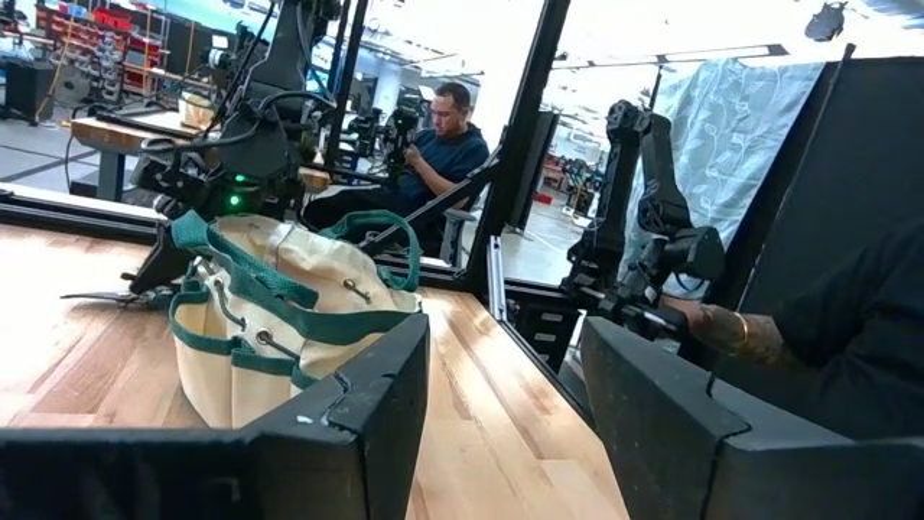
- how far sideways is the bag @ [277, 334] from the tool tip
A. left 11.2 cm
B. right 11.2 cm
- A. left 11.2 cm
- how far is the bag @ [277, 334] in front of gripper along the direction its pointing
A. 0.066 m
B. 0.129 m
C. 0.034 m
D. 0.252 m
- B. 0.129 m
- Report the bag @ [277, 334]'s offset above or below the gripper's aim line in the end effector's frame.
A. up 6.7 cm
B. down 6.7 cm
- B. down 6.7 cm
